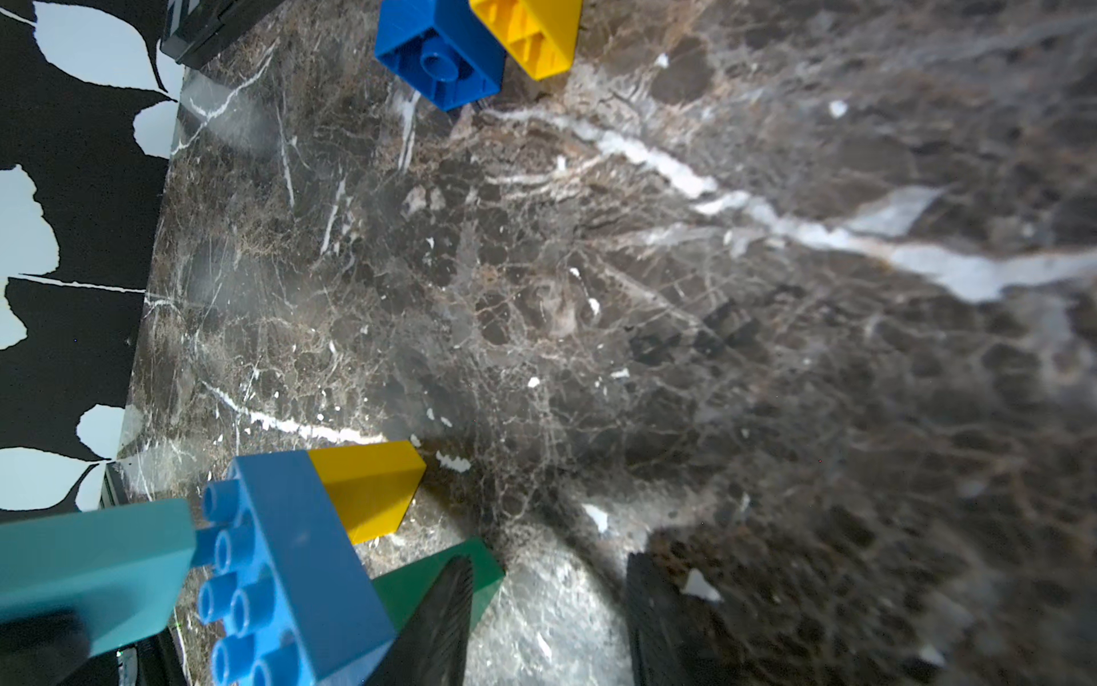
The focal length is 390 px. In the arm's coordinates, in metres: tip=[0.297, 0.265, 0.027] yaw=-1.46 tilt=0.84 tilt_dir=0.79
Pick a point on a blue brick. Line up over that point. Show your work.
Blue brick: pixel (436, 44)
Spot straight below the gripper: (577, 554)
Error right in the image ≈ -0.037 m
Error up in the image ≈ 0.149 m
Image right, in the arm's axes = (cos(yaw), sin(yaw)) = (cos(-1.46), sin(-1.46)) = (0.111, -0.994)
Image up, in the arm's axes = (-sin(yaw), cos(yaw)) = (0.994, 0.111)
Move = error right × image right + error up × image up = -0.037 × (0.111, -0.994) + 0.149 × (0.994, 0.111) = (0.144, 0.053) m
Target = tip + move = (0.297, 0.265) + (0.144, 0.053) = (0.441, 0.318) m
Length of the move = √(0.144² + 0.053²) = 0.153 m
Lined up already (within 0.02 m)? 0.153 ≥ 0.02, so no
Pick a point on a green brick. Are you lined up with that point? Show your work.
Green brick: pixel (401, 587)
Spot straight below the gripper: (577, 554)
Error right in the image ≈ -0.038 m
Error up in the image ≈ -0.008 m
Image right, in the arm's axes = (cos(yaw), sin(yaw)) = (cos(-1.46), sin(-1.46)) = (0.111, -0.994)
Image up, in the arm's axes = (-sin(yaw), cos(yaw)) = (0.994, 0.111)
Move = error right × image right + error up × image up = -0.038 × (0.111, -0.994) + (-0.008) × (0.994, 0.111) = (-0.012, 0.037) m
Target = tip + move = (0.297, 0.265) + (-0.012, 0.037) = (0.285, 0.302) m
Length of the move = √((-0.012)² + 0.037²) = 0.039 m
Lined up (within 0.02 m)? 0.039 ≥ 0.02, so no
